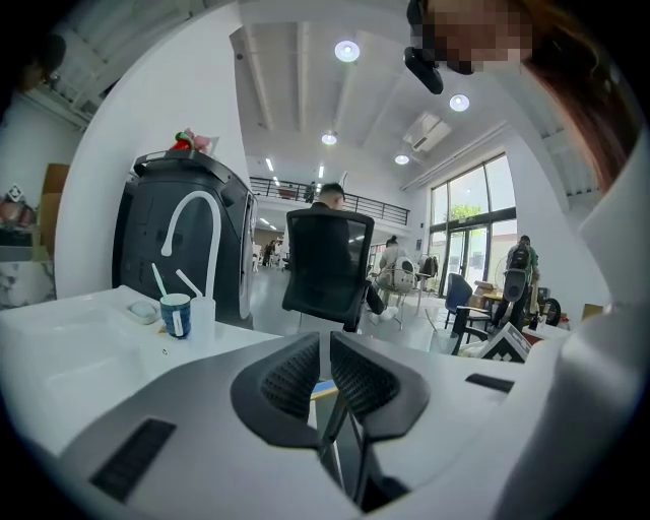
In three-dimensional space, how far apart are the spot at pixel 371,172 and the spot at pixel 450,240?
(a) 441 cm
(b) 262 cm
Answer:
a
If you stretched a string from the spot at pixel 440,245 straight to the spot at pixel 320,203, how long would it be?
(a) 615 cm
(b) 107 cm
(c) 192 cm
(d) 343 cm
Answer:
a
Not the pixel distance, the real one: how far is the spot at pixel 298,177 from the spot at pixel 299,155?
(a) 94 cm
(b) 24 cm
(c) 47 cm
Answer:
a
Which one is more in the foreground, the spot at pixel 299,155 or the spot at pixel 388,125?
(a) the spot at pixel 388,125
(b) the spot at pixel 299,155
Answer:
a
